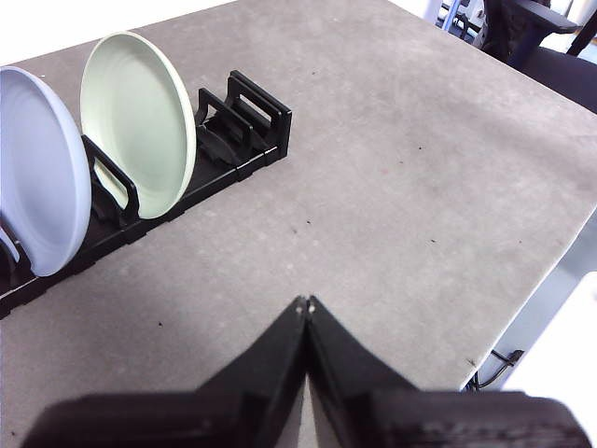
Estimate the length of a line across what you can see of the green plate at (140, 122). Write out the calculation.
Physical span: about 19.1 cm
Edges: (93, 48), (186, 185)
Span in pixels = sqrt((186 - 93)^2 + (185 - 48)^2) = 166 px
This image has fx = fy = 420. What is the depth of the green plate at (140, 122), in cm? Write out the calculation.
Depth = focal length * physical span / span in pixels = 420 * 19.1 / 166 = 48.3 cm
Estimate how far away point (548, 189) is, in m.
0.651
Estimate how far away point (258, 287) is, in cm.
47.5
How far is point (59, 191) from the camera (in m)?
0.419
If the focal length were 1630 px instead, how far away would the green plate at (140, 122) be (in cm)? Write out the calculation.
Depth = focal length * physical span / span in pixels = 1630 * 19.1 / 166 = 187.5 cm
